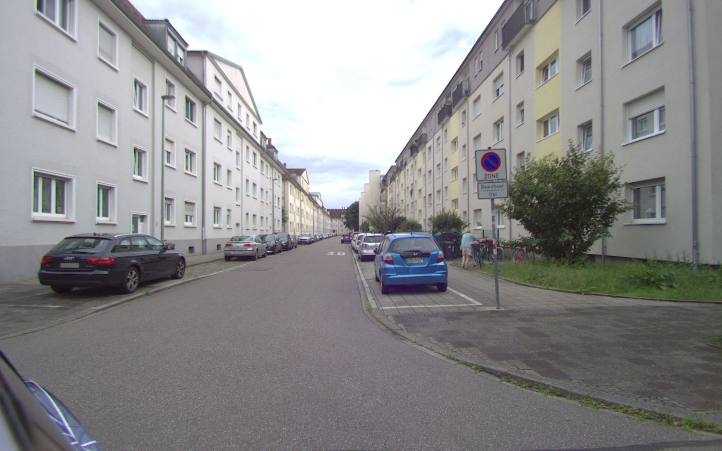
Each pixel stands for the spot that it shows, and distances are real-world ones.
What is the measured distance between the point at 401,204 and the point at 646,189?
53.8 m

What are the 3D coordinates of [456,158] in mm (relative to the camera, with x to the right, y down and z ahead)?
(9004, -5693, 33301)

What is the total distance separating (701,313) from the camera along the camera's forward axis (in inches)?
265

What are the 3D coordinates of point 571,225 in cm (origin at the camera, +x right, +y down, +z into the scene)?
(659, 5, 1147)

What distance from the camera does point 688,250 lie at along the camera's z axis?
1084 cm

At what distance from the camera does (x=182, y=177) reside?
21.7 metres

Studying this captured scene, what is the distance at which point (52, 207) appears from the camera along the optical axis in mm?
12359

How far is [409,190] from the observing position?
57920mm

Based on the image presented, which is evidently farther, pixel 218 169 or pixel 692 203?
pixel 218 169

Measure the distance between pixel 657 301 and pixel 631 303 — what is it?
60cm

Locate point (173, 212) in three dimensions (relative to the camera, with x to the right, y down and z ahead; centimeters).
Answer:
(-998, -65, 2066)

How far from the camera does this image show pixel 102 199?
589 inches

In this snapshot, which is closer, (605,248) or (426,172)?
(605,248)

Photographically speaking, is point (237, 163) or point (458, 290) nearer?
point (458, 290)

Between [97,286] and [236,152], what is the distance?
83.8 feet

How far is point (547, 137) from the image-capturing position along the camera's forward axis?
18.3 meters

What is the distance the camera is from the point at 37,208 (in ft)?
38.5

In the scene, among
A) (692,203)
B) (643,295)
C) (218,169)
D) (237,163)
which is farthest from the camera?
(237,163)

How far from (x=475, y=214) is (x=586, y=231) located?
1712 centimetres

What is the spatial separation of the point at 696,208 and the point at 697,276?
2.68 metres

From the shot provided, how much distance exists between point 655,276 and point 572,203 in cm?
303

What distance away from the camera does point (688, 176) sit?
10796 mm

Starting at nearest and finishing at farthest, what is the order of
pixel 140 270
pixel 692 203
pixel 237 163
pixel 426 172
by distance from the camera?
pixel 140 270 < pixel 692 203 < pixel 237 163 < pixel 426 172
